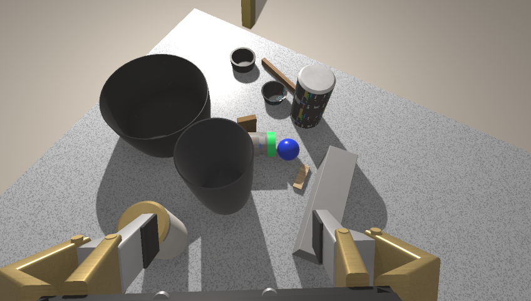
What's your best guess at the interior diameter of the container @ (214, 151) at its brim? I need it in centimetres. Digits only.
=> 9.7
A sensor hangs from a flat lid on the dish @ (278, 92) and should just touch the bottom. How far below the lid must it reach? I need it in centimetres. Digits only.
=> 1.8
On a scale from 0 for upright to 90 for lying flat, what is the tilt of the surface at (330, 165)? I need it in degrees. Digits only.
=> 90
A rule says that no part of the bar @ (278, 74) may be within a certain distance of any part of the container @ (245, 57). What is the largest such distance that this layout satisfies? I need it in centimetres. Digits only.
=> 1.4
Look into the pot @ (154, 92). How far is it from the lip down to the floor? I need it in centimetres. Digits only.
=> 9.0
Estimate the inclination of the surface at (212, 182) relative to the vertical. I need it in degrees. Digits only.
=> 90
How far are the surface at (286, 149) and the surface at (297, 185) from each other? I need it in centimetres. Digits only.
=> 7.0
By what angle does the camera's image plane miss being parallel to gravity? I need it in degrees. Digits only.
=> 64
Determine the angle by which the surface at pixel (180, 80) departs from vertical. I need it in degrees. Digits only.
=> 9
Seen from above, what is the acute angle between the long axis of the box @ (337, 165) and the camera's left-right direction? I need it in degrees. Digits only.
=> 69
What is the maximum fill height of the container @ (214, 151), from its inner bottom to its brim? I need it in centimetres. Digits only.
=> 16.0
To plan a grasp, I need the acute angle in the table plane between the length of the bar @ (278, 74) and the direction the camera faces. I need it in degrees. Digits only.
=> 46
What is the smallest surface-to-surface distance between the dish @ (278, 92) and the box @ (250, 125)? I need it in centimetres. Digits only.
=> 5.9
